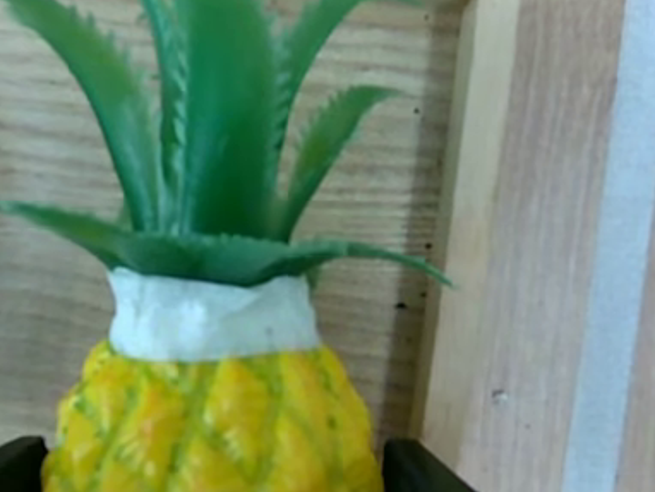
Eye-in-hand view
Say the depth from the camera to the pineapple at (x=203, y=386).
~89 millimeters
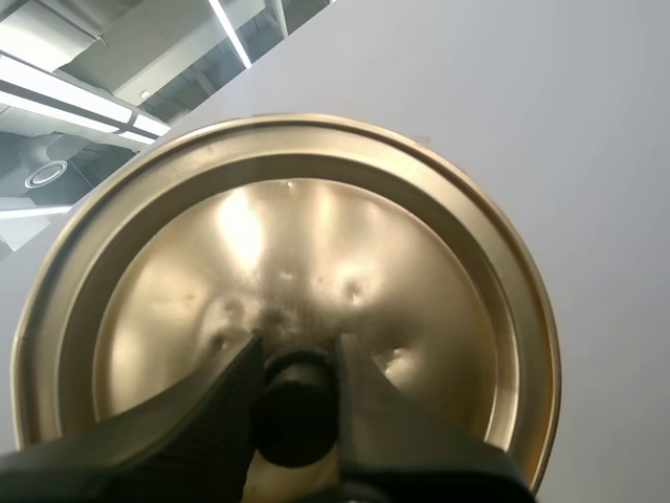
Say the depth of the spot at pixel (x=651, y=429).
~389 millimeters
